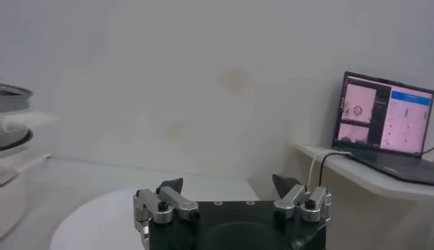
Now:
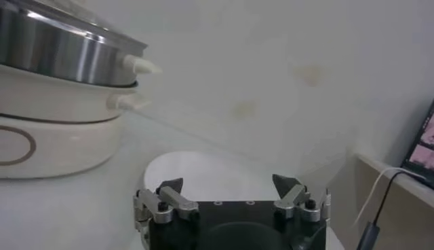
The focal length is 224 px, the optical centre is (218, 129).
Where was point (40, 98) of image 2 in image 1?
out of view
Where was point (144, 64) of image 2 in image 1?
[17, 121]
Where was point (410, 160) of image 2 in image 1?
[338, 139]
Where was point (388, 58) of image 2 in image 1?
[297, 53]
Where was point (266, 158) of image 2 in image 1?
[212, 171]
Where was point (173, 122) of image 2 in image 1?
[107, 159]
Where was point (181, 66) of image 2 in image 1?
[101, 99]
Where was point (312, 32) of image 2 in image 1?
[223, 41]
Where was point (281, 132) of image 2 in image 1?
[219, 142]
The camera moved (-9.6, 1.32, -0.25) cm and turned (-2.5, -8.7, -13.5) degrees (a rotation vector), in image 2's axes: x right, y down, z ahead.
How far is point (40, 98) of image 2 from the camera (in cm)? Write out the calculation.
In image 1: out of view, so can't triangulate
Depth ≈ 26.2 cm
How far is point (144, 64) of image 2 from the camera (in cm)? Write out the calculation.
In image 1: (17, 121)
Lens distortion: small
Corrected for the turn = (17, 121) rotated by (2.5, 8.7, 13.5) degrees = (78, 74)
Parallax in x = 78 - 144 = -66 px
Pixels from centre = 78 - 218 = -140 px
Depth = (focal length * move right - pixels from centre * move ahead) / parallax = (224 * (-9.6) - (-140) * (-0.25)) / (-66) = (-2150.4 - 35) / (-66) = -2185.4 / (-66) = 33.1 cm
